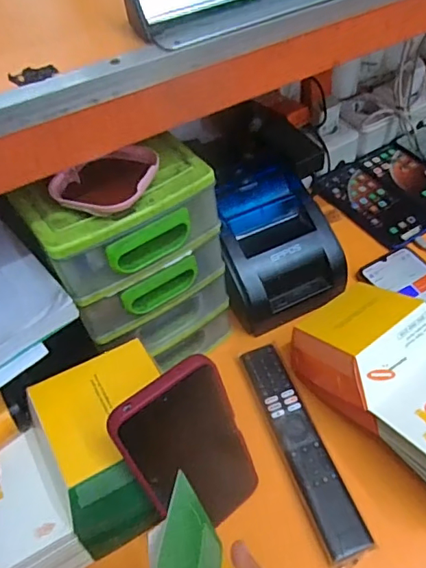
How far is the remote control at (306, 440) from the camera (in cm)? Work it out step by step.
Edges: (252, 350), (355, 557)
Physical span across the line of sight ≈ 21.5 cm
Span in pixels = sqrt((355 - 252)^2 + (557 - 350)^2) = 231 px
Focal length ≈ 500 px
Distance from the camera = focal length * physical span / span in pixels = 500 * 21.5 / 231 = 46.5 cm
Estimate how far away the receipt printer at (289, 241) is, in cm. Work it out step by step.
Edges: (239, 169), (311, 311)
Physical span across the line of sight ≈ 17.2 cm
Span in pixels = sqrt((311 - 239)^2 + (311 - 169)^2) = 159 px
Distance from the camera = focal length * physical span / span in pixels = 500 * 17.2 / 159 = 54.1 cm
